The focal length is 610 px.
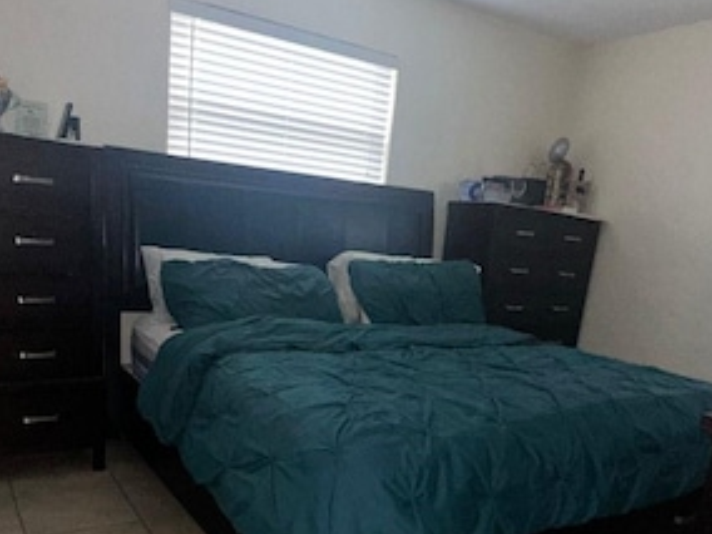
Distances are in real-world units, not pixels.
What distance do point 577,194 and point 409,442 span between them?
3.34 m

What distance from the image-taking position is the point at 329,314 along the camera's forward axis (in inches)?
109

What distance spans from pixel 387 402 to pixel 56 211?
1603 millimetres

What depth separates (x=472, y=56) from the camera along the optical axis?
13.3 feet

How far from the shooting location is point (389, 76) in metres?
3.79

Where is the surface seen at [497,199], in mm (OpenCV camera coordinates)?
(859, -353, 3975)

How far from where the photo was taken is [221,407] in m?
1.69

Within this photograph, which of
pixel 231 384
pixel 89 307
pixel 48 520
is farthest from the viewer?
pixel 89 307

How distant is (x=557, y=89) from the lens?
4472mm

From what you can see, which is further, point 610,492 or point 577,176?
point 577,176

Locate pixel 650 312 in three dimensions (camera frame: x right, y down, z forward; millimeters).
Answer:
(1812, 329, 3883)

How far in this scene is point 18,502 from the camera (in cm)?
218

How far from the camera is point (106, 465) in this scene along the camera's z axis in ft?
8.57

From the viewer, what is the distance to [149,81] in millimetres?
3049

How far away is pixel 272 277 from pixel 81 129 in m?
1.09

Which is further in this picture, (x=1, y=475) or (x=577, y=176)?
(x=577, y=176)

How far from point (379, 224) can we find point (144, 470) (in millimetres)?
1867

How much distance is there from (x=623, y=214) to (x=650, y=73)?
32.0 inches

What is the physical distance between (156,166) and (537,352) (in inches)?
74.1

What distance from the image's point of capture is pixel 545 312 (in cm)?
399

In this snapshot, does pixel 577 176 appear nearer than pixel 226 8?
No

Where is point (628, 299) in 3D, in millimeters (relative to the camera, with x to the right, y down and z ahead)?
(1724, 261, 4015)

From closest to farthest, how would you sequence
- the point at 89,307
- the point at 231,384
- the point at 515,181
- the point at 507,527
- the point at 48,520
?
the point at 507,527
the point at 231,384
the point at 48,520
the point at 89,307
the point at 515,181
